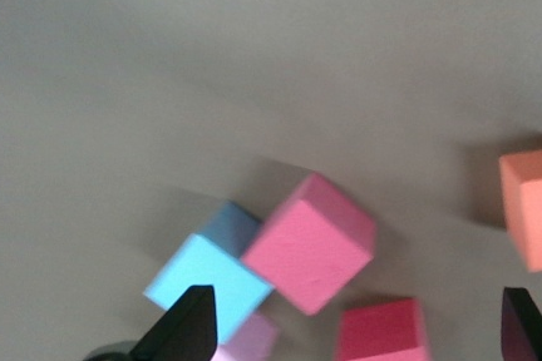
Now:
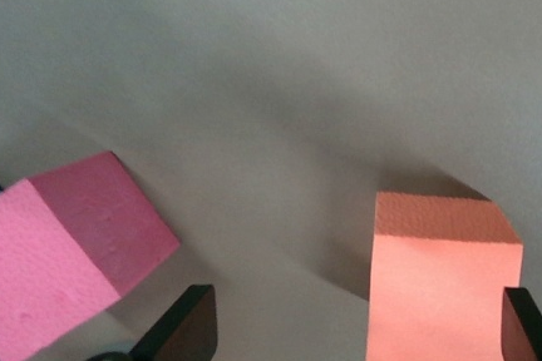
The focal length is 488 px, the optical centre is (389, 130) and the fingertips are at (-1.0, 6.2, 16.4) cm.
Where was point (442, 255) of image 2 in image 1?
out of view
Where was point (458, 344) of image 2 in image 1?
out of view
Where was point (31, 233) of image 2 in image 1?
[308, 231]
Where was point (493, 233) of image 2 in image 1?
out of view
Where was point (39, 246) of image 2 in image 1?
[314, 238]
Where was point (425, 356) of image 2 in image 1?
out of view
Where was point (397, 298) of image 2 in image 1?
[539, 220]
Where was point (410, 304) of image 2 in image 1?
out of view
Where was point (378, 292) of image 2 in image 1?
[525, 219]
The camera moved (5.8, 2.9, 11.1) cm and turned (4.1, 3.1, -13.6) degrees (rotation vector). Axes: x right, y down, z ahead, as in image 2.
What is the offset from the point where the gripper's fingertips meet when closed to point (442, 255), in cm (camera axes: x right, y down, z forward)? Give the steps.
Same point in image 1: out of view, so can't triangulate
Depth by eye ≈ 19.0 cm
Right of the camera = (x − centre x) × depth ÷ focal length = (442 − 389) × 19.0 ÷ 488 = 2.1 cm
Down from the camera = (y − centre y) × depth ÷ focal length = (255 − 130) × 19.0 ÷ 488 = 4.9 cm
From the fingertips = (right, down, depth) − fingertips = (2.1, 4.9, 19.0) − (-1.0, 6.2, 16.4) = (3.1, -1.3, 2.6) cm
If I closed now, would that point be between the fingertips? no
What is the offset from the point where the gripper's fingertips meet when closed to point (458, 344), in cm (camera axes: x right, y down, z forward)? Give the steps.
Same point in image 1: out of view, so can't triangulate
Depth by eye ≈ 19.6 cm
Right of the camera = (x − centre x) × depth ÷ focal length = (458 − 389) × 19.6 ÷ 488 = 2.8 cm
Down from the camera = (y − centre y) × depth ÷ focal length = (344 − 130) × 19.6 ÷ 488 = 8.6 cm
From the fingertips = (right, down, depth) − fingertips = (2.8, 8.6, 19.6) − (-1.0, 6.2, 16.4) = (3.8, 2.4, 3.2) cm
If I closed now, would that point be between the fingertips? no
